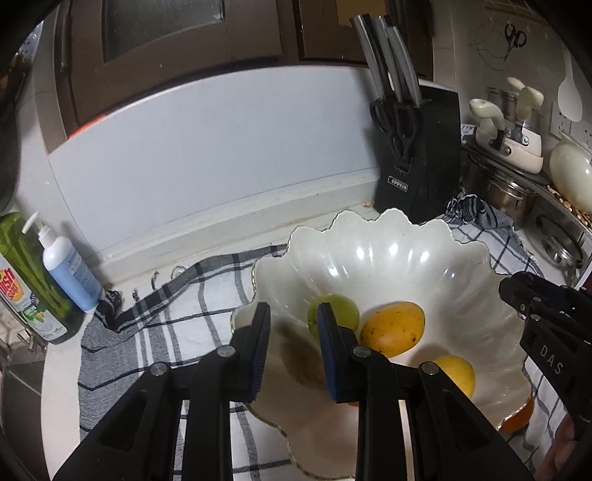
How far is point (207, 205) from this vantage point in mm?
321

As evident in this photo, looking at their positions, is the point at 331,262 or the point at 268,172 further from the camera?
the point at 268,172

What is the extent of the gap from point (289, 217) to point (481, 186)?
1.309 feet

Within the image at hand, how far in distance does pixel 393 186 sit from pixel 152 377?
0.38 m

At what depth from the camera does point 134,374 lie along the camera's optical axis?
189 millimetres

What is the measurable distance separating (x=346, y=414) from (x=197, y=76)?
0.42 m

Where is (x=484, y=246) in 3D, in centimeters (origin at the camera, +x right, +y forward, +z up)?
(22.3, 19.6, 0.5)

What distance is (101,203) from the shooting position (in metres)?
0.24

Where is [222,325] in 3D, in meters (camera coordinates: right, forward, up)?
(-0.082, 0.243, -0.085)

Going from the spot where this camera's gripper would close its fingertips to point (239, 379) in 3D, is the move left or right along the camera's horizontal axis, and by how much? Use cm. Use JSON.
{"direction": "left", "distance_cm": 1.7}

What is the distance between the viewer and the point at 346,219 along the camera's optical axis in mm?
262

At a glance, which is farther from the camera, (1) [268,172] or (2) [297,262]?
(1) [268,172]

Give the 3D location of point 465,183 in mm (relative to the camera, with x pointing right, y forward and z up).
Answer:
(384, 382, 151)

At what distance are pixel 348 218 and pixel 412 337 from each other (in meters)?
0.15

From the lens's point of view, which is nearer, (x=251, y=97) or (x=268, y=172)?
(x=251, y=97)

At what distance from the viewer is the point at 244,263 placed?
303 mm

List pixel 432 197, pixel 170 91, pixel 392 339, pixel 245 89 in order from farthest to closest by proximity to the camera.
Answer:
pixel 432 197, pixel 245 89, pixel 170 91, pixel 392 339

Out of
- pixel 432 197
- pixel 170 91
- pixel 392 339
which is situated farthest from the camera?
pixel 432 197

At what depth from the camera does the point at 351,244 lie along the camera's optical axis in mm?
261

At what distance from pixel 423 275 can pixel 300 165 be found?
0.791ft

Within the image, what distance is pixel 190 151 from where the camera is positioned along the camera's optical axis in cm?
26.2

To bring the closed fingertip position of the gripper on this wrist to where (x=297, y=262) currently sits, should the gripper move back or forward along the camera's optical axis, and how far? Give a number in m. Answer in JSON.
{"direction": "forward", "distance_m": 0.112}

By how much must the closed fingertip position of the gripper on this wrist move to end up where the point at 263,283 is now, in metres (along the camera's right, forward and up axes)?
(-0.027, 0.081, 0.005)

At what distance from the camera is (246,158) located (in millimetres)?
300

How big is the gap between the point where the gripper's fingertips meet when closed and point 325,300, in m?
0.07

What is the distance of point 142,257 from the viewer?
305mm

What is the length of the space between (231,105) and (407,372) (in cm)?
31.8
